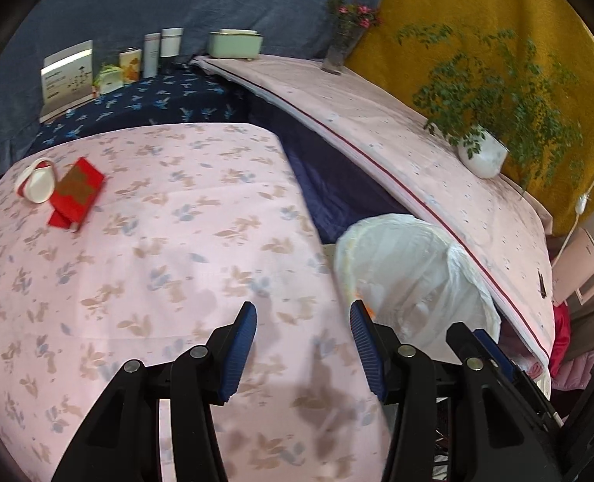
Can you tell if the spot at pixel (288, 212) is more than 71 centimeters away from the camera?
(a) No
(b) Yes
a
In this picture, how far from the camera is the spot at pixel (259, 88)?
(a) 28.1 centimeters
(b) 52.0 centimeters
b
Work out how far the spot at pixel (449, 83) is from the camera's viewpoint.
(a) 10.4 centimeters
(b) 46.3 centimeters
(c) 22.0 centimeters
b
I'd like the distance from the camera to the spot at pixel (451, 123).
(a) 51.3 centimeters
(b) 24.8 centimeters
a
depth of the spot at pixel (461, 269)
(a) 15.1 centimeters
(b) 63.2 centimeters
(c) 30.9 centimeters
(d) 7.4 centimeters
c
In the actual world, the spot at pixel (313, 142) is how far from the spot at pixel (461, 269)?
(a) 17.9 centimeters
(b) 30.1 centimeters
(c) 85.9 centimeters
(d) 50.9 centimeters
d
